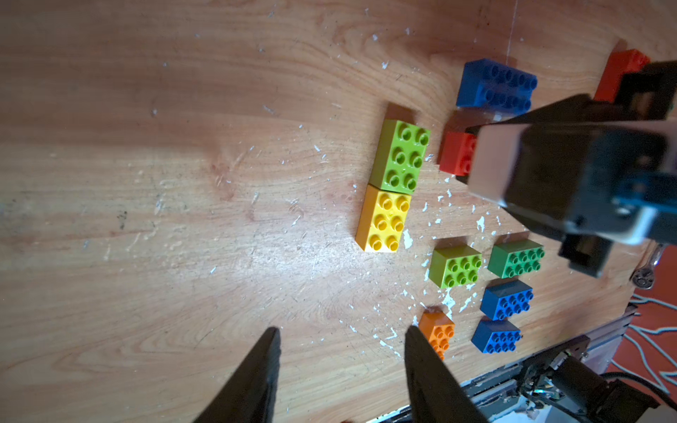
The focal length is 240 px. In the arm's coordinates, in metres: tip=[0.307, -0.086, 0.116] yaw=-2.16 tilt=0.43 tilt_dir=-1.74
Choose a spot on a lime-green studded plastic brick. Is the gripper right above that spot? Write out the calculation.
Lime-green studded plastic brick: pixel (400, 152)
Going straight down, the gripper lands at: (291, 236)
Gap right in the picture ≈ 0.078 m
Gap up in the picture ≈ 0.061 m
Picture right, in the arm's axes = (cos(yaw), sin(yaw)) = (cos(-2.16), sin(-2.16)) = (-0.556, -0.831)
Picture up, in the arm's axes = (-sin(yaw), cos(yaw)) = (0.831, -0.556)
Move = gap right × picture right + gap up × picture up = 0.078 × (-0.556, -0.831) + 0.061 × (0.831, -0.556) = (0.007, -0.099) m
Target = tip + move = (0.307, -0.086) + (0.007, -0.099) = (0.314, -0.185) m
Distance to move = √(0.007² + (-0.099)²) = 0.099 m
Lined up (within 0.02 m)? 0.099 ≥ 0.02, so no
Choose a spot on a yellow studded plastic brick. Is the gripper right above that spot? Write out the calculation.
Yellow studded plastic brick: pixel (386, 206)
Going straight down, the gripper lands at: (291, 236)
Gap right in the picture ≈ 0.071 m
Gap up in the picture ≈ 0.021 m
Picture right, in the arm's axes = (cos(yaw), sin(yaw)) = (cos(-2.16), sin(-2.16)) = (-0.556, -0.831)
Picture up, in the arm's axes = (-sin(yaw), cos(yaw)) = (0.831, -0.556)
Move = gap right × picture right + gap up × picture up = 0.071 × (-0.556, -0.831) + 0.021 × (0.831, -0.556) = (-0.022, -0.071) m
Target = tip + move = (0.307, -0.086) + (-0.022, -0.071) = (0.285, -0.157) m
Distance to move = √((-0.022)² + (-0.071)²) = 0.074 m
Lined up (within 0.02 m)? 0.074 ≥ 0.02, so no
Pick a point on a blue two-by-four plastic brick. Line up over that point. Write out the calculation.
Blue two-by-four plastic brick: pixel (497, 87)
Going straight down, the gripper lands at: (291, 236)
Gap right in the picture ≈ 0.167 m
Gap up in the picture ≈ 0.106 m
Picture right, in the arm's axes = (cos(yaw), sin(yaw)) = (cos(-2.16), sin(-2.16)) = (-0.556, -0.831)
Picture up, in the arm's axes = (-sin(yaw), cos(yaw)) = (0.831, -0.556)
Move = gap right × picture right + gap up × picture up = 0.167 × (-0.556, -0.831) + 0.106 × (0.831, -0.556) = (-0.005, -0.198) m
Target = tip + move = (0.307, -0.086) + (-0.005, -0.198) = (0.302, -0.284) m
Distance to move = √((-0.005)² + (-0.198)²) = 0.198 m
Lined up before the move (within 0.02 m)? 0.198 ≥ 0.02, so no
